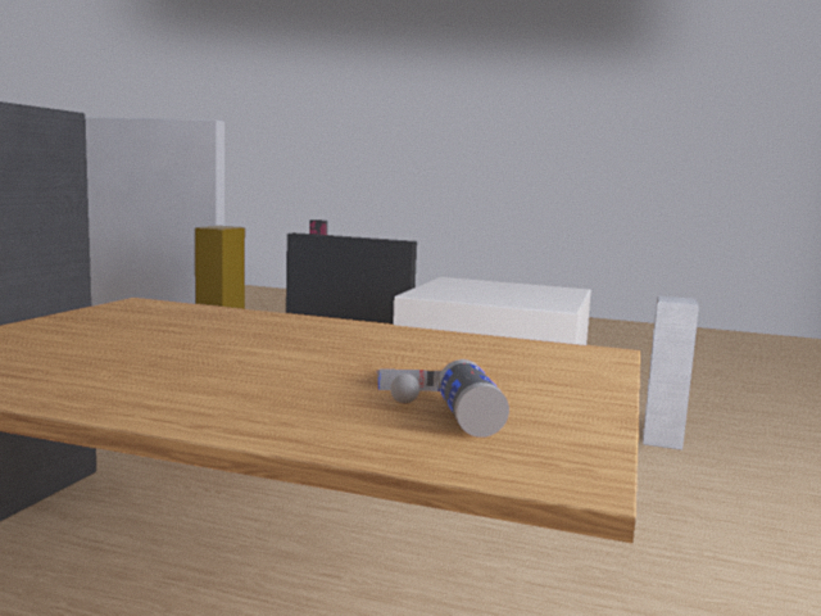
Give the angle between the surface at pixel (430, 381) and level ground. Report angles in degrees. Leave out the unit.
90
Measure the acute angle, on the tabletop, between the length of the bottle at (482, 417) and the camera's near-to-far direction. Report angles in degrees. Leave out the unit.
8
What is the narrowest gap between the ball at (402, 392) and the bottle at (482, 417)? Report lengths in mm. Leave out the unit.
27
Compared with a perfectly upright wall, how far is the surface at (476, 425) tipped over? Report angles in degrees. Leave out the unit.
0
